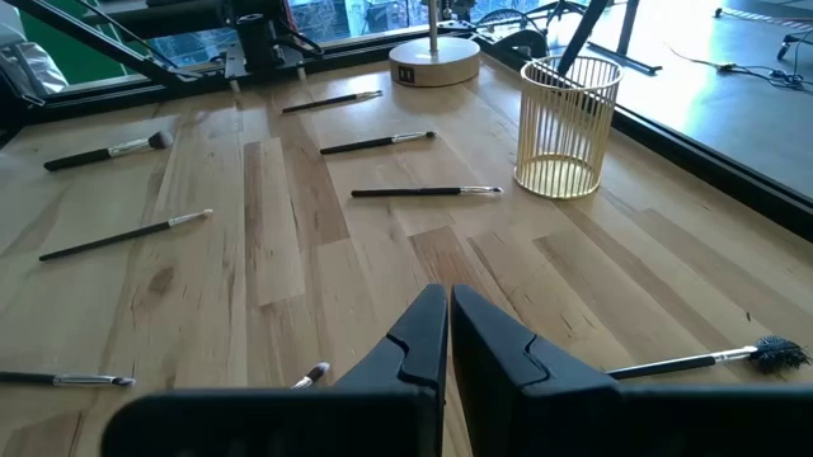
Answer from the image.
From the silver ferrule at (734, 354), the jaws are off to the left as seen in the photo.
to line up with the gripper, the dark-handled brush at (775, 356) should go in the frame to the left.
